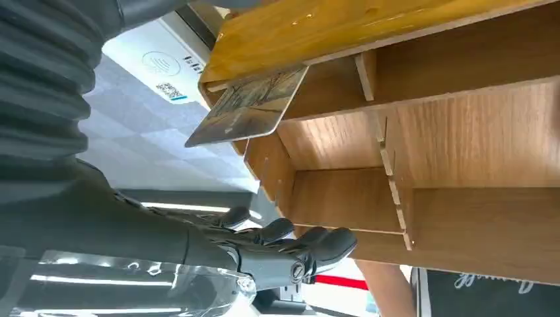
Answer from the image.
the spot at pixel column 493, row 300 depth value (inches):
24.9
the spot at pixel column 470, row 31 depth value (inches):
5.4
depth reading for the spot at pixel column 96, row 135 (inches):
106.0
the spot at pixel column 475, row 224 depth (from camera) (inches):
7.9
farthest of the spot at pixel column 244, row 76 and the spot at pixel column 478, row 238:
spot at pixel column 478, row 238
